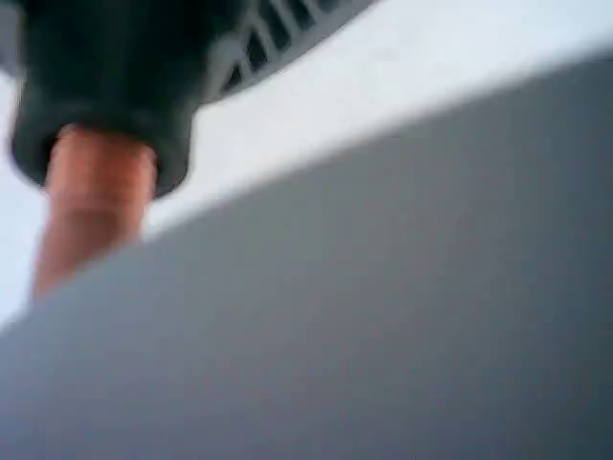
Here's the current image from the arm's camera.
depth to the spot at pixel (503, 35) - 0.394 m.
